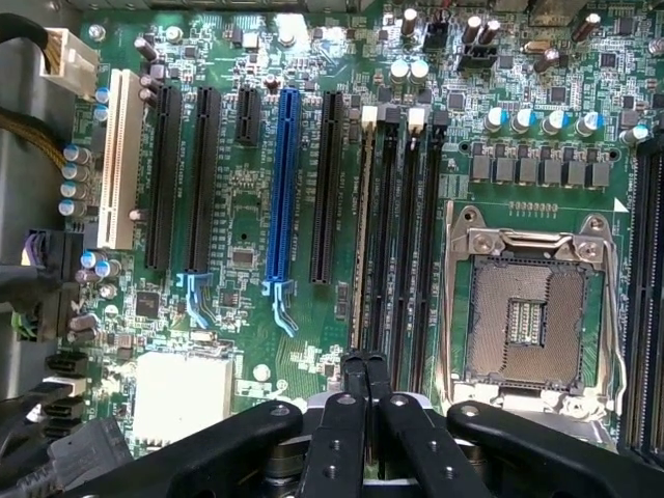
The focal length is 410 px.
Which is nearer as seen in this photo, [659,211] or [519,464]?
[519,464]

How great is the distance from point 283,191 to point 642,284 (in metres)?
0.17

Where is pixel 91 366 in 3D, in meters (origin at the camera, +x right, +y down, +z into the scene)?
(-0.123, 0.058, 0.207)

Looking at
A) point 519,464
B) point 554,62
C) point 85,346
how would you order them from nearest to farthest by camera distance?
1. point 519,464
2. point 554,62
3. point 85,346

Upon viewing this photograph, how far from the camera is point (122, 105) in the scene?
19.1 centimetres

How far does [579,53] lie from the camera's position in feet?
0.61

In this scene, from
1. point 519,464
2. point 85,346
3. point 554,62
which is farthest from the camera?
point 85,346

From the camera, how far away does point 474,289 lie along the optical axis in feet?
0.61

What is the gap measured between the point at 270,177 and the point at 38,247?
10.7 cm

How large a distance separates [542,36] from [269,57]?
12.9 cm

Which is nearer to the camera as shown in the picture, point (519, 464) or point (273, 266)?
point (519, 464)

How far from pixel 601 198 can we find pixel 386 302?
0.11 meters

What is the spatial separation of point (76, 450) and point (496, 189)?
205 millimetres

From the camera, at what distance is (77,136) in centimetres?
20.9

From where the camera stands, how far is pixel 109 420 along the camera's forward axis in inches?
6.53

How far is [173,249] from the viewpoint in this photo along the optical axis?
203 millimetres

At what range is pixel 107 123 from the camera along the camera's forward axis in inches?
8.06

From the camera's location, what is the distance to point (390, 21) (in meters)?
0.19

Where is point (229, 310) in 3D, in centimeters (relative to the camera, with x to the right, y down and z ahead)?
(-5.0, 2.8, 20.0)

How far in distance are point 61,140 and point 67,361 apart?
112mm

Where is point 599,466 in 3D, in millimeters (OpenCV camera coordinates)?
(52, 41, 78)

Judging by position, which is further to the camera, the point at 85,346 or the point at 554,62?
the point at 85,346

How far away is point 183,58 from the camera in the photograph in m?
0.20
